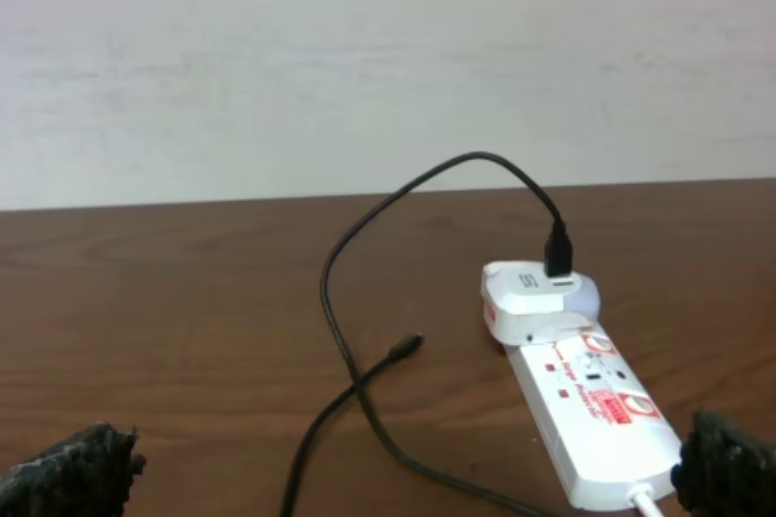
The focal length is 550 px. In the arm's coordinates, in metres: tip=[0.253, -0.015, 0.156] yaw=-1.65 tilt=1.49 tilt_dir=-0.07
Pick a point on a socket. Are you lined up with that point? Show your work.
Socket: at (589, 403)
Where the gripper would land if it went straight down: below the picture
Offset right in the picture ≈ 0.102 m
Offset up in the picture ≈ 0.167 m
Picture right, in the arm's axes = (cos(yaw), sin(yaw)) = (cos(-1.65), sin(-1.65)) = (-0.079, -0.997)
Picture up, in the arm's axes = (-sin(yaw), cos(yaw)) = (0.997, -0.079)
Move = offset right × picture right + offset up × picture up = 0.102 × (-0.079, -0.997) + 0.167 × (0.997, -0.079) = (0.158, -0.115) m
Target = tip + move = (0.253, -0.015) + (0.158, -0.115) = (0.411, -0.130) m
Distance to move = √(0.158² + (-0.115)²) = 0.195 m
Lined up (within 0.02 m)? 0.195 ≥ 0.02, so no
